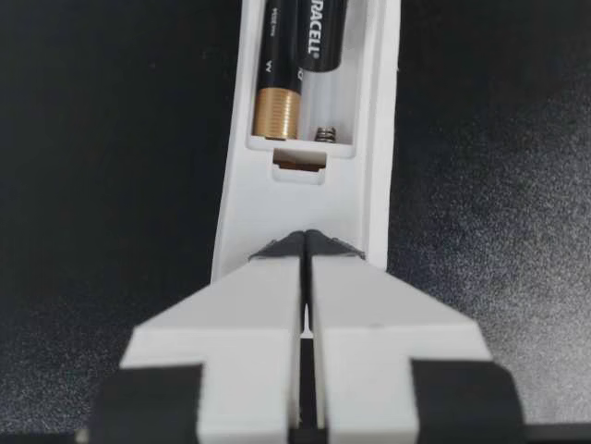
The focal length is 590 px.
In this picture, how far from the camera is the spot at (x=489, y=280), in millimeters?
around 204 mm
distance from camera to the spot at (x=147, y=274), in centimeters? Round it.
around 20 cm
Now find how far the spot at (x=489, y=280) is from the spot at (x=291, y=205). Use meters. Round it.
around 0.08 m
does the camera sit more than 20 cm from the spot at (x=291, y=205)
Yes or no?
no
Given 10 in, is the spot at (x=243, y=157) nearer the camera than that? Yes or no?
yes
